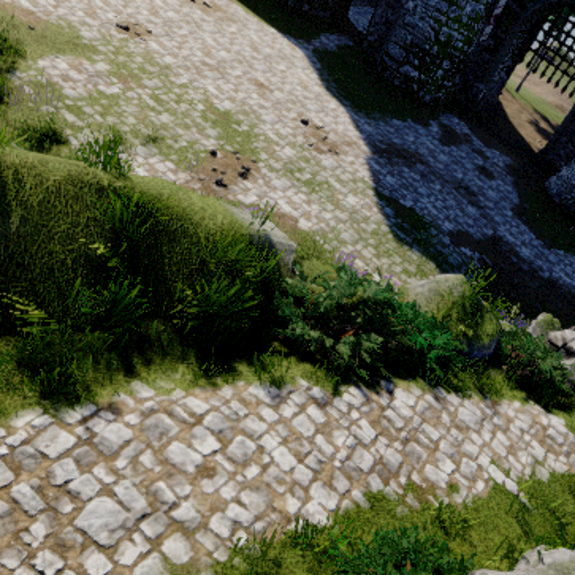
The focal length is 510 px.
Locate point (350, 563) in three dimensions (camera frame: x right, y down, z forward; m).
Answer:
(0.71, 3.15, 5.34)

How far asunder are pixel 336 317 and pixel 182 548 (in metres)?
4.80

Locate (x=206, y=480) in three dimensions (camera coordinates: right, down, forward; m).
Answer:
(-0.94, 2.32, 5.94)

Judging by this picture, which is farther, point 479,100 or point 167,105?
point 479,100

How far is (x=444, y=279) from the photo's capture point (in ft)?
38.4

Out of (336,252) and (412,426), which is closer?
(412,426)

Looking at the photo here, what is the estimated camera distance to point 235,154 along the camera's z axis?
56.1 feet

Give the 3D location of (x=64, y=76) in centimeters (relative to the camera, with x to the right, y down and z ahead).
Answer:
(-628, -589, 1703)

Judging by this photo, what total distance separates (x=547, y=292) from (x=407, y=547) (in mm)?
15401

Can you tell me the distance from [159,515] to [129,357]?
7.62 ft

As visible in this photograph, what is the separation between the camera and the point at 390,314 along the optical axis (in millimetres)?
9666

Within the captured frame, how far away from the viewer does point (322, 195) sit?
56.0 feet

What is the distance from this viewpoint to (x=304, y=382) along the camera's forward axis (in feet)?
25.6

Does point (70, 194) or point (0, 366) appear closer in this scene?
point (0, 366)

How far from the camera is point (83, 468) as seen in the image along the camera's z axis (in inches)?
224

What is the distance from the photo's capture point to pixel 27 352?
650 cm

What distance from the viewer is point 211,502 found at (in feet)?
18.9

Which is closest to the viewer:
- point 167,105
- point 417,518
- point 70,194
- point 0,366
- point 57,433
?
point 57,433

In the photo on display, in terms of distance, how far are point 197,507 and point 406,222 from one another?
13.8m

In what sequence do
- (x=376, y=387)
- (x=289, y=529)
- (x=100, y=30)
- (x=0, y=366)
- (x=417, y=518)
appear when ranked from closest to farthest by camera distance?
(x=289, y=529) < (x=0, y=366) < (x=417, y=518) < (x=376, y=387) < (x=100, y=30)

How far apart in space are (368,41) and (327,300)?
79.6 ft

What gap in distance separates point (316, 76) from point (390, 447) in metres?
20.2

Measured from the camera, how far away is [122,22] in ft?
68.5
